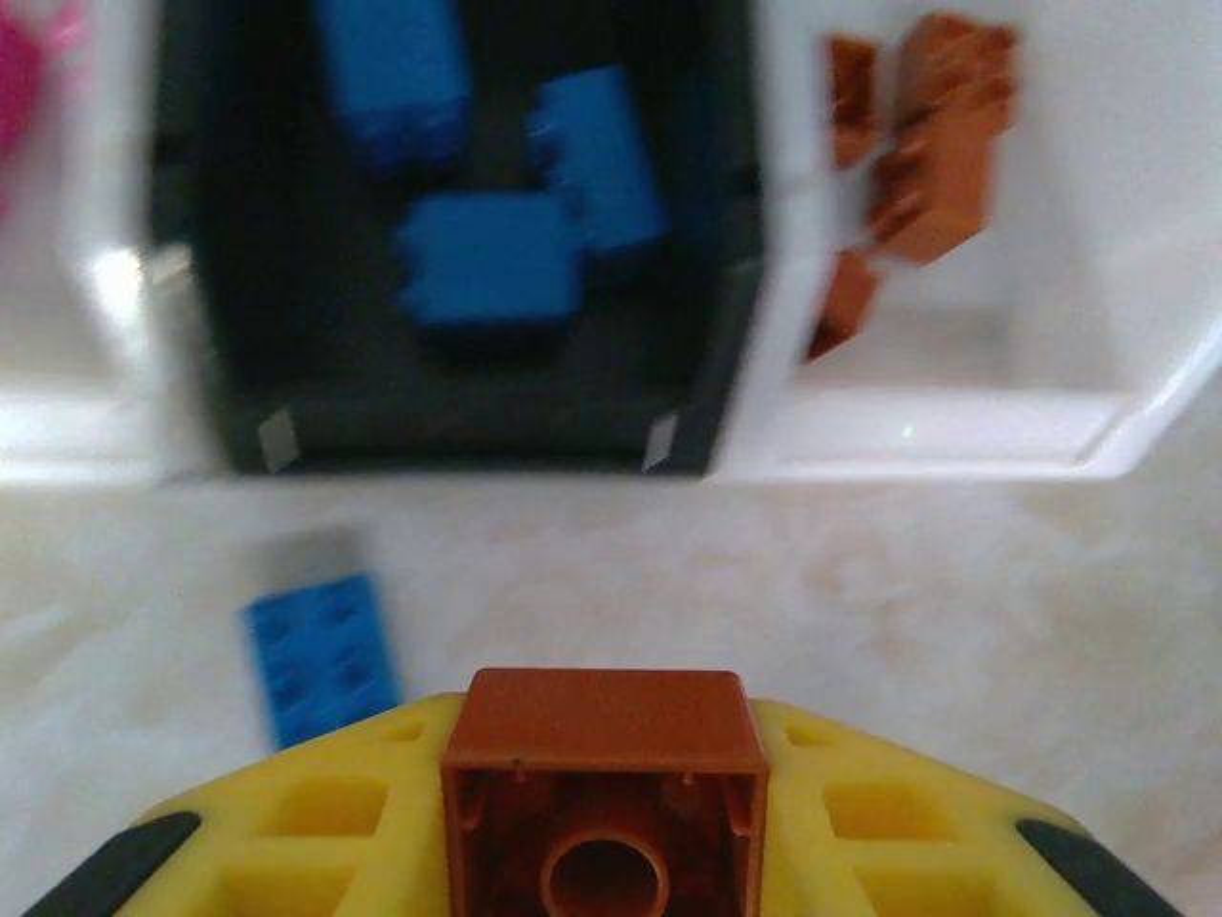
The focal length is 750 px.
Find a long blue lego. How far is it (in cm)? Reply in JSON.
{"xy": [396, 65], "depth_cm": 18.8}
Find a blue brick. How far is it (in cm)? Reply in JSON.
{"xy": [319, 648], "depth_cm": 18.8}
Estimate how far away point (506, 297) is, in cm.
18.8
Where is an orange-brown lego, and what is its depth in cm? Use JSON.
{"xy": [604, 793], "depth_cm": 7.5}
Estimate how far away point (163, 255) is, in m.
0.137
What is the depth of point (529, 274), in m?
0.189
